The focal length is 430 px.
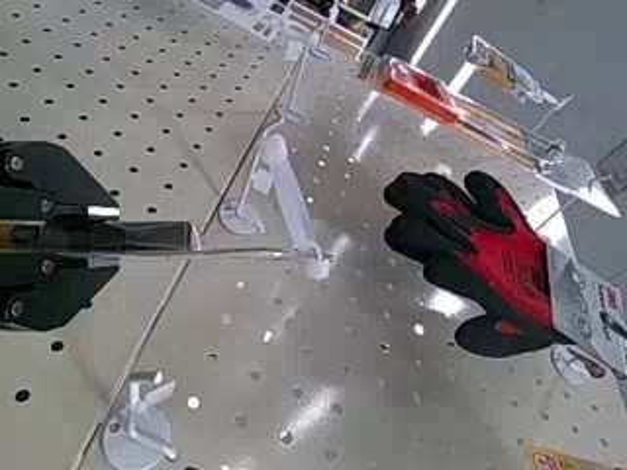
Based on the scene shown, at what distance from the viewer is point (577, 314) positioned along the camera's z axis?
1.008 feet

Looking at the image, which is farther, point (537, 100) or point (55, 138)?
point (537, 100)

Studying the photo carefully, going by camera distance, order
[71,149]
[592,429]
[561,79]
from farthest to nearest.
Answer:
[561,79] > [592,429] > [71,149]

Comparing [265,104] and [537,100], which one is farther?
[537,100]

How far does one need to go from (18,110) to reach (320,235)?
0.828ft

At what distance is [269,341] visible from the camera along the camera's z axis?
0.913ft

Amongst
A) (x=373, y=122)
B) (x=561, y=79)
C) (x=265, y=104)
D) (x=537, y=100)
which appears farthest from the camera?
(x=561, y=79)

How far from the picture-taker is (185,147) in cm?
35.8

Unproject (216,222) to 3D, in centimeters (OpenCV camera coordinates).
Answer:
(-7.5, -1.0, 32.2)

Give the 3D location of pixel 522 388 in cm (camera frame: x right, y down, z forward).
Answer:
(16.9, 12.6, 35.1)

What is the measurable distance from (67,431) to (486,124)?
42.1 centimetres

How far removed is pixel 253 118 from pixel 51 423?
31.7 cm

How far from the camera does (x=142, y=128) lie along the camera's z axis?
0.350 m

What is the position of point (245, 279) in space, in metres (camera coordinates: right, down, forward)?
(-0.049, 0.032, 0.301)

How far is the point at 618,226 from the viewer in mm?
1592

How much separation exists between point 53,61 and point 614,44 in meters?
1.992

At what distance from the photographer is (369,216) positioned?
0.406 meters

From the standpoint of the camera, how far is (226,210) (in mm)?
333

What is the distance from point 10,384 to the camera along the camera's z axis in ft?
0.661

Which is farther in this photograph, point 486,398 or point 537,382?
point 537,382

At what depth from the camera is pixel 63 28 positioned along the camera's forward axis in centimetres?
38.8

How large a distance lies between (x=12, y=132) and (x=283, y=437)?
0.281 m

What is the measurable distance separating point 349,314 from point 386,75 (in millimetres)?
229
